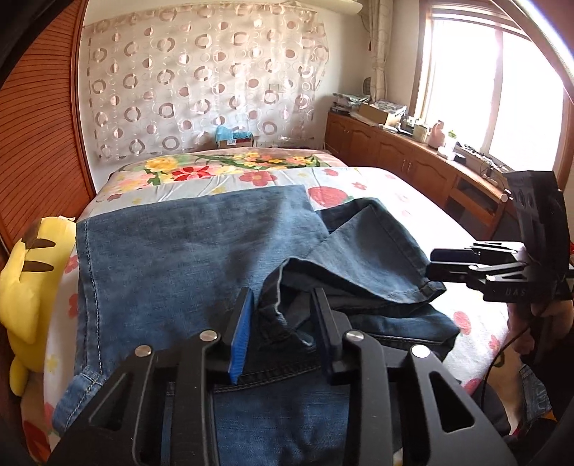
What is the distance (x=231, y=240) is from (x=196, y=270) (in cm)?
4.1

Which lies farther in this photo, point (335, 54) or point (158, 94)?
point (335, 54)

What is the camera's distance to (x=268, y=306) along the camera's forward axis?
4.86 inches

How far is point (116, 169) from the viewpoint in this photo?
158.2 cm

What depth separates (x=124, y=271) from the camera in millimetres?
155

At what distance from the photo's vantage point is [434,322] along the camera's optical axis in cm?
14.6

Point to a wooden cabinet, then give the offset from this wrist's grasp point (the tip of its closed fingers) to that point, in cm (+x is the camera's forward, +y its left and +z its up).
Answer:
[413,158], offset (115.6, -92.1, 61.5)

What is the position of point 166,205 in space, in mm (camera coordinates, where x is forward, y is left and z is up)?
(186, 107, 33)

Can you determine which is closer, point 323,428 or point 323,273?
point 323,428

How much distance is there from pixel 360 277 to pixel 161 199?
30.1cm

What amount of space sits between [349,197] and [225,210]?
25.1cm

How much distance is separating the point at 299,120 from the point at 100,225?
2176mm

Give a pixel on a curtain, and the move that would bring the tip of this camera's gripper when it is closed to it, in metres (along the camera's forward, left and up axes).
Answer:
[205, 79], offset (1.314, 0.657, 1.414)

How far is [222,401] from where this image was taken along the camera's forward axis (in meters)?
0.108

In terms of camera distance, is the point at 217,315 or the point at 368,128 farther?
the point at 368,128

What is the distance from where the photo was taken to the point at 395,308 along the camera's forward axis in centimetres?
16.1

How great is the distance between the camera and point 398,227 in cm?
23.3

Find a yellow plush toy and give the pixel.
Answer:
[25, 280]

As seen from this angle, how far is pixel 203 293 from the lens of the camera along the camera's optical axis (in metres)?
0.161

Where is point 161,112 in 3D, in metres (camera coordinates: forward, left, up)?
(1.479, 1.037, 1.110)
